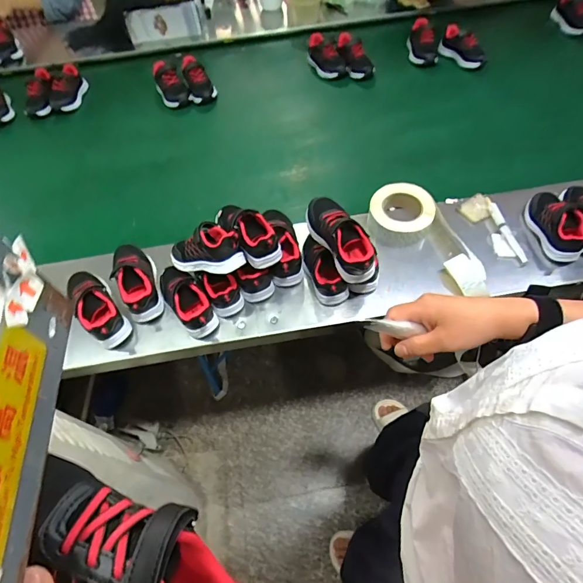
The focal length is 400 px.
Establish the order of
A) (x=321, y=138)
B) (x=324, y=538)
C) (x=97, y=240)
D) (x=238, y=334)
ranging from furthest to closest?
1. (x=324, y=538)
2. (x=321, y=138)
3. (x=97, y=240)
4. (x=238, y=334)

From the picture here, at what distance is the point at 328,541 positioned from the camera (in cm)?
113.3

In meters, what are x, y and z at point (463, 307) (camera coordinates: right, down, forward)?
(0.175, 0.016, 0.404)

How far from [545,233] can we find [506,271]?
95 mm

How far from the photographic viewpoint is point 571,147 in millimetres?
1115

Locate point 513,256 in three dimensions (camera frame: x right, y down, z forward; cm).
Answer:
(42.0, -6.7, 75.2)

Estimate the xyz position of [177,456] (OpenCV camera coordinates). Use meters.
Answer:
(-0.360, 0.518, 1.250)

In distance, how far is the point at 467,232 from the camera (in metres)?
0.783

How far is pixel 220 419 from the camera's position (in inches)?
52.17

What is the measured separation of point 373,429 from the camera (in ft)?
4.160

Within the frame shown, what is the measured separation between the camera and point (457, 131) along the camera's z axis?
3.343 feet

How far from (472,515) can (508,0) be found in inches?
57.36

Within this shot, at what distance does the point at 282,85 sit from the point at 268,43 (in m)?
0.223

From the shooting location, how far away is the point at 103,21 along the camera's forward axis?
4.065ft

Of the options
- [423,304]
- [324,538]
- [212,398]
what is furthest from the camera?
[212,398]

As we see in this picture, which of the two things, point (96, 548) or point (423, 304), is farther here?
point (423, 304)

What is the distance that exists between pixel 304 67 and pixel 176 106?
0.396 metres

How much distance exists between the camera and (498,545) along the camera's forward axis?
0.614 ft

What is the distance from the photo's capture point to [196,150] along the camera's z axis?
42.89 inches

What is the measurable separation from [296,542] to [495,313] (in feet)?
3.387

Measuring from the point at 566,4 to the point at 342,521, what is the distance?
154.7 centimetres

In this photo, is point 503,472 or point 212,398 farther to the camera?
point 212,398

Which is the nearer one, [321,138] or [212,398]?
[321,138]
